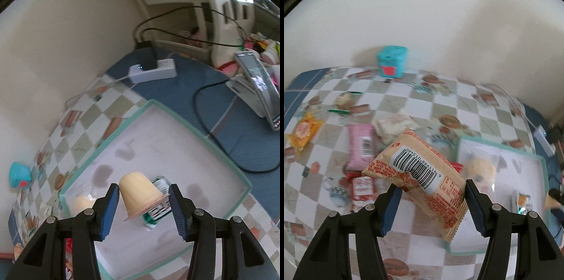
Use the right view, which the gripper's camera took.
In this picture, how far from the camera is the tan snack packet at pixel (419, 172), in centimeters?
9.2 cm
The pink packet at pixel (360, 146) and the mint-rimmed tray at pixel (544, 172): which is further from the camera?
the mint-rimmed tray
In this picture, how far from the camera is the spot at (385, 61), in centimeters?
31.6 cm
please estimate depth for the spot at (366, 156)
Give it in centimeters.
21.5 cm
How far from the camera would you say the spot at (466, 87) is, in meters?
0.392 m
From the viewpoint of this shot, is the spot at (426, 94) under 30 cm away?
no
